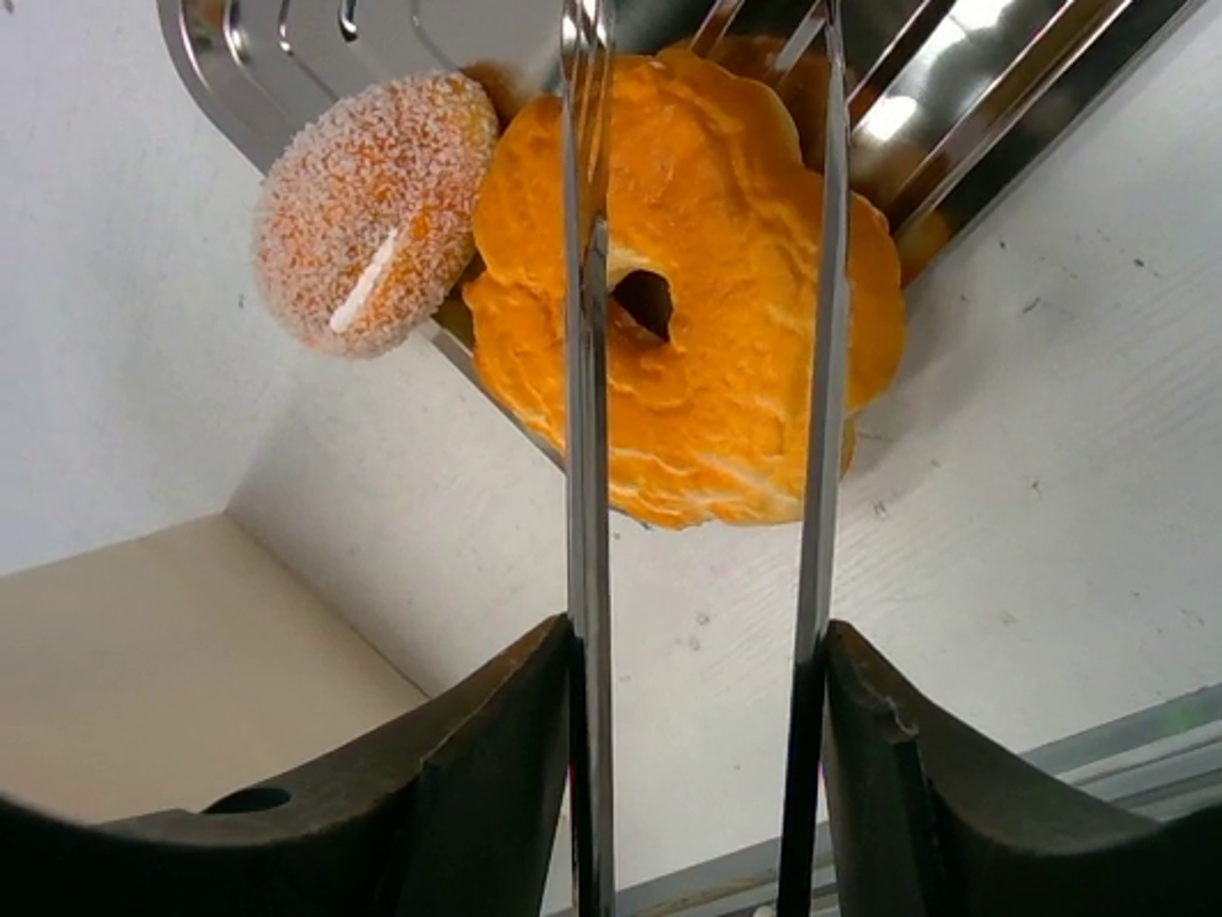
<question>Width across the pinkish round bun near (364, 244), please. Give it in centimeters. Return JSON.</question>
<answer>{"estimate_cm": 6.3}</answer>
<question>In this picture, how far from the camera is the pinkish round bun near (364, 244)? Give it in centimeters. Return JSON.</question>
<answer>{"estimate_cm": 27.3}</answer>
